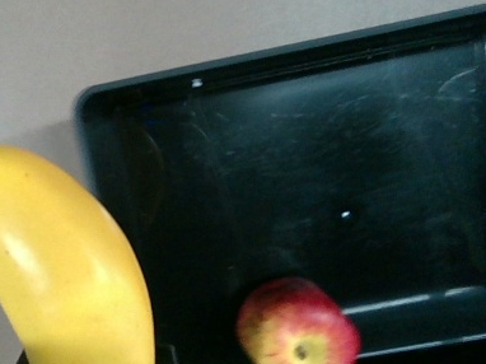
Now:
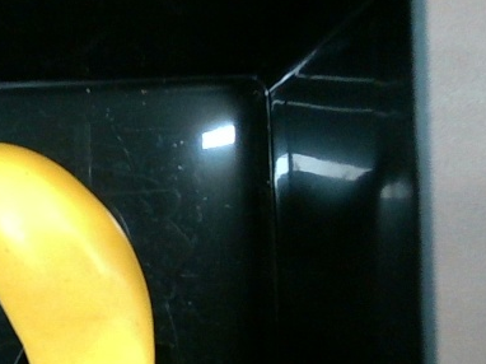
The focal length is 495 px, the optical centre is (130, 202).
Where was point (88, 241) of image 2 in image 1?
moved
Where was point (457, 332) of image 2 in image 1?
out of view
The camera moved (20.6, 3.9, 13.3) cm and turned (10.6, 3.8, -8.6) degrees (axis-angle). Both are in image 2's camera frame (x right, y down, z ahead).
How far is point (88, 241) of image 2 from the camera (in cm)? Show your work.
In image 1: it moved, so can't triangulate
Depth by eye ≈ 12.8 cm
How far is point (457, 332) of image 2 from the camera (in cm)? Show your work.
In image 1: out of view, so can't triangulate
Depth by eye ≈ 21.7 cm
